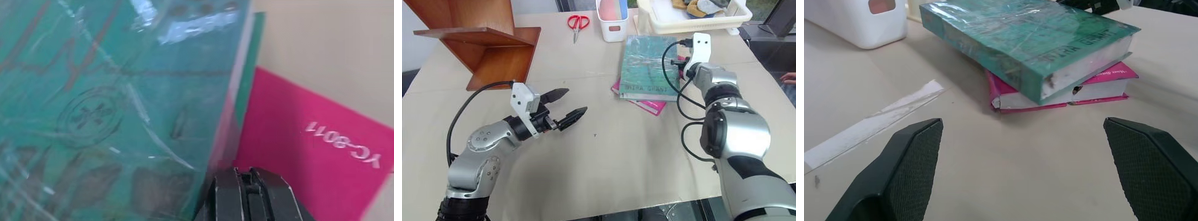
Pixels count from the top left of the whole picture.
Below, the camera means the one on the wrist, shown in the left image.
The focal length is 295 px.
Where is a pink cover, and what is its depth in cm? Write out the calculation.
Position in the image: (318, 153)
Edges: (242, 132), (377, 194)
Apparent size = √((377 - 242)² + (194 - 132)²) = 149 px
Real size ≈ 5.1 cm
Depth = focal length · real size / apparent size = 295 · 5.1 / 149 = 10.1 cm
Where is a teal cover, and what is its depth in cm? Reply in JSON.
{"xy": [91, 140], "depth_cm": 11.0}
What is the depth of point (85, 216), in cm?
9.6
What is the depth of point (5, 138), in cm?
12.1
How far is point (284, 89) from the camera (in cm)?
12.0
